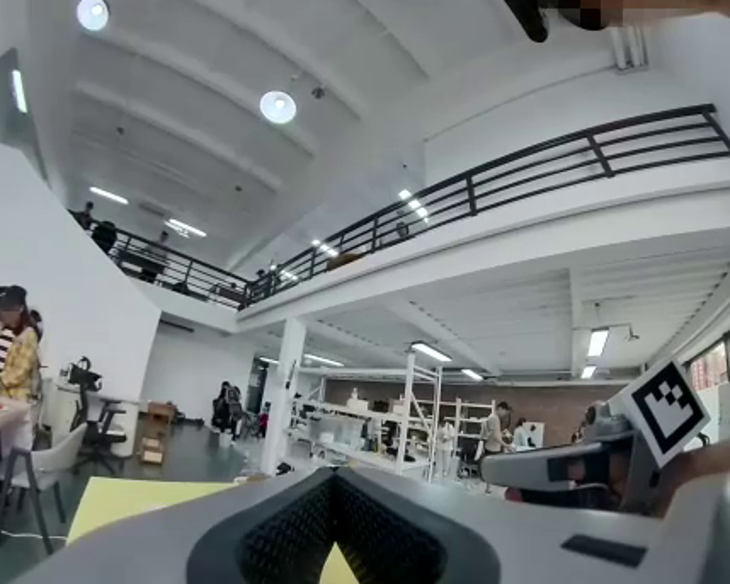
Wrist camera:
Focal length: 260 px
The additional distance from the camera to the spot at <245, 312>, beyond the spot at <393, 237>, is five feet.
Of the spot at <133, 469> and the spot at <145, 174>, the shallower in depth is the spot at <133, 469>.
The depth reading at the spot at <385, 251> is nine feet.
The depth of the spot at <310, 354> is twenty feet.
